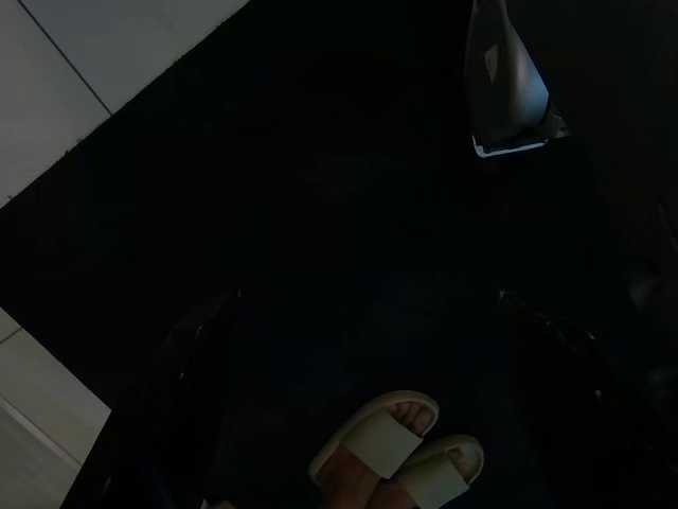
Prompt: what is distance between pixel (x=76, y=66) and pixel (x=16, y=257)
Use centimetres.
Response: Looks like 23.8 centimetres.

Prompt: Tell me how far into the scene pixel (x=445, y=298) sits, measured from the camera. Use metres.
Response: Depth: 0.529 metres.

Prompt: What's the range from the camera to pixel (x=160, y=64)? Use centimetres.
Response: Roughly 45.3 centimetres from the viewpoint.

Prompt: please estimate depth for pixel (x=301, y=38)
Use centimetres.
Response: Looks like 45.0 centimetres.

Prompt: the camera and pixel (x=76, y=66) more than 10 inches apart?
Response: yes

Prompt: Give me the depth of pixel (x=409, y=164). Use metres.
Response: That's 0.478 metres.

